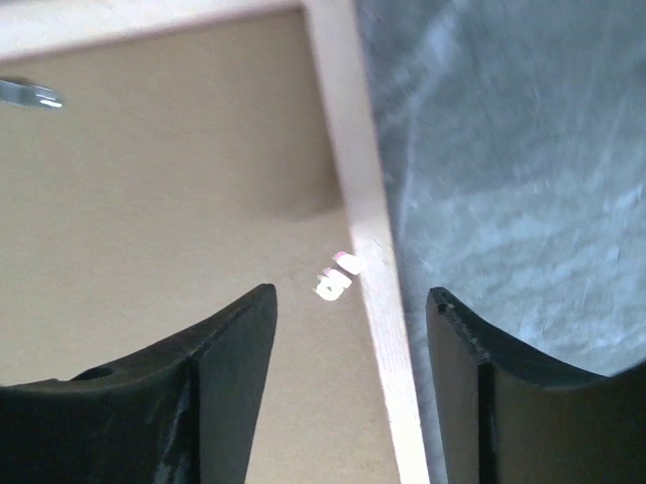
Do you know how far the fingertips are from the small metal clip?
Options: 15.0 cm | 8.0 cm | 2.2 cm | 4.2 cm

15.0 cm

